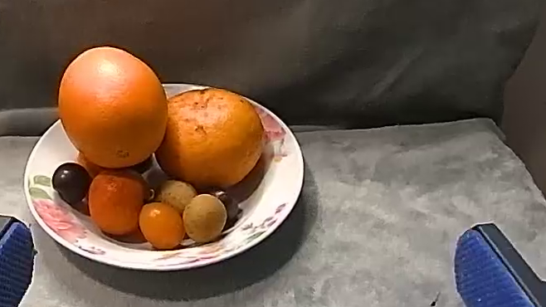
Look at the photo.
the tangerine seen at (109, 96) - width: 64 mm
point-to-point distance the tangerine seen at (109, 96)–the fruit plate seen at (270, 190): 116 mm
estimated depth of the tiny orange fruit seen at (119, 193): 282 mm
